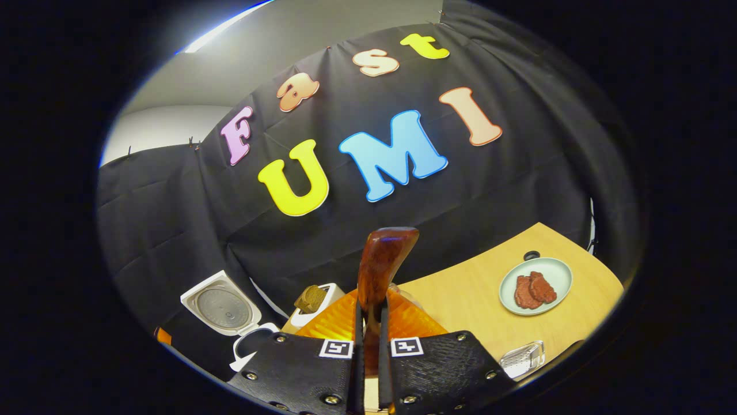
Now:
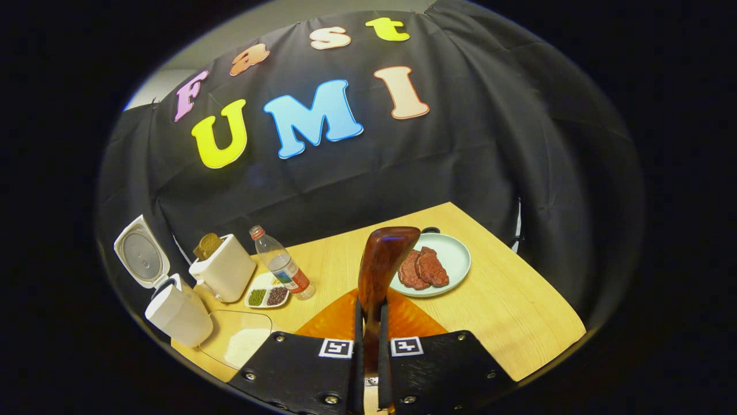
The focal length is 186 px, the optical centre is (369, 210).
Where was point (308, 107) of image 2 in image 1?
[388, 144]
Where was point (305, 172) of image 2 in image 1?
[396, 212]
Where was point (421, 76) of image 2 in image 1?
[482, 95]
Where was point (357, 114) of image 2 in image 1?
[438, 147]
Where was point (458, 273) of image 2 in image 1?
[563, 289]
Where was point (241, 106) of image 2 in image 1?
[312, 148]
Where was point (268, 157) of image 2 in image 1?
[354, 200]
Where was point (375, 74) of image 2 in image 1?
[441, 99]
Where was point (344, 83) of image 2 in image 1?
[416, 113]
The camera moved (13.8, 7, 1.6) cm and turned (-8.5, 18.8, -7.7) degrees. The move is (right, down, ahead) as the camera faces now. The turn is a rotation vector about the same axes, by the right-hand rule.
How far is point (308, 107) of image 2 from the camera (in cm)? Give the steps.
In image 1: (388, 144)
Lens distortion: too large to triangulate
Depth by eye ≈ 57.4 cm
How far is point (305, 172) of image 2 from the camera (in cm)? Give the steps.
In image 1: (396, 212)
Lens distortion: too large to triangulate
Depth by eye ≈ 65.7 cm
